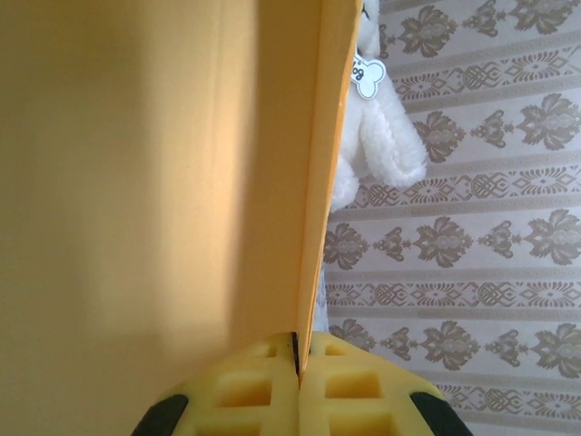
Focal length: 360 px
(1) Which of point (x=525, y=96) and point (x=260, y=358) is at the greater distance from the camera?
Solution: point (x=525, y=96)
(2) How far do you reckon point (x=511, y=133) is from point (x=370, y=116)? (in inches)
Solution: 9.6 inches
(3) distance from point (x=473, y=304) to point (x=489, y=128)? (in inches)
Solution: 9.1 inches
(4) distance from camera to point (x=392, y=357)? (in inches)
Solution: 19.9 inches
(5) Tell me the distance between the camera and point (x=511, y=133). (in inches)
Solution: 17.5 inches
(6) Camera distance of point (x=473, y=304)? (in inches)
Solution: 18.4 inches
(7) Tell which is farther away: point (x=489, y=128) or point (x=370, y=116).
Solution: point (x=489, y=128)
(8) Can you measure point (x=392, y=357) to point (x=525, y=96)? (in inches)
Solution: 15.2 inches
